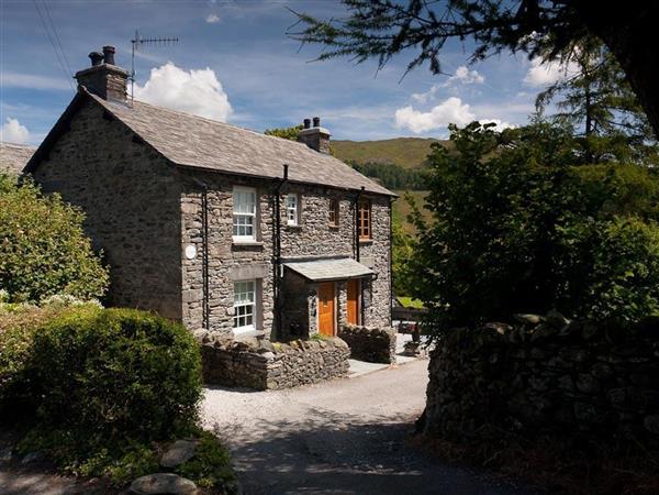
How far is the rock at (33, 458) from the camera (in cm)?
633.6
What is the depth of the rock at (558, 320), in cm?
617.6
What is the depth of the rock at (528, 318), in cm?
655.5
